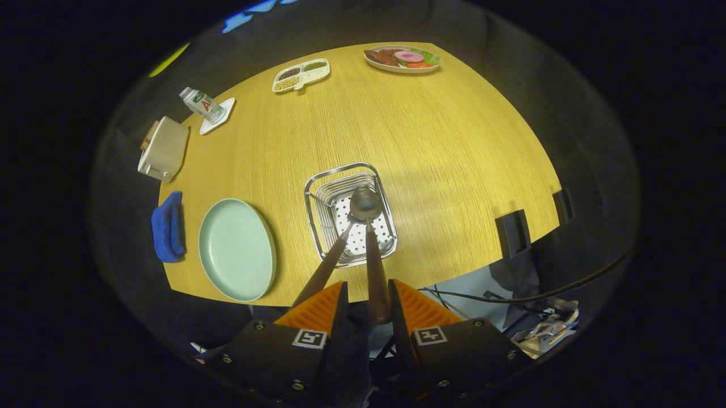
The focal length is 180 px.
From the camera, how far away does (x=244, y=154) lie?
0.31 metres

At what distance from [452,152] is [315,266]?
0.30m

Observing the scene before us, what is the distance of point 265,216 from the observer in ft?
0.91

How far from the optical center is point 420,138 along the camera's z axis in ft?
0.92

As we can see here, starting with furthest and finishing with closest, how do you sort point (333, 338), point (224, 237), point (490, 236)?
point (224, 237)
point (490, 236)
point (333, 338)

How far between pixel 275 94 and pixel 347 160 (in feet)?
1.11

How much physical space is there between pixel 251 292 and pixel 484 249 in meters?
0.40

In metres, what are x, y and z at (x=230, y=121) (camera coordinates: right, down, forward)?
(-0.387, -0.277, 0.341)

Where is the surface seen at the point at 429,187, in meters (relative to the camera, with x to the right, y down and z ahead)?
(0.092, -0.035, 0.261)

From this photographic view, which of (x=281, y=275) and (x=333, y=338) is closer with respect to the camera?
(x=333, y=338)

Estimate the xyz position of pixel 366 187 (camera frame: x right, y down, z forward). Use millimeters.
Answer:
(-2, -31, 254)

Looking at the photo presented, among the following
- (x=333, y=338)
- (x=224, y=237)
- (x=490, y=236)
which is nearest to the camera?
(x=333, y=338)

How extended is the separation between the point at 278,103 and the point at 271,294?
18.63 inches

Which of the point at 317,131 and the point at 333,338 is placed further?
the point at 317,131

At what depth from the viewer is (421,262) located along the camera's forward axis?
0.794 ft

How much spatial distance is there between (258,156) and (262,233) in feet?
0.58

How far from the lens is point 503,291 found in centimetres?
92.0

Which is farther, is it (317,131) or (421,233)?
(317,131)

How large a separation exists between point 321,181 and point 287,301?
239 millimetres

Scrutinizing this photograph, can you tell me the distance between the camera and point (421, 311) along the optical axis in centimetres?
8.6

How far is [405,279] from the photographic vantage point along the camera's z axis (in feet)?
0.79

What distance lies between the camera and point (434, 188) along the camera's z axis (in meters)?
0.26

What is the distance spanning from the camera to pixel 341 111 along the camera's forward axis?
306mm
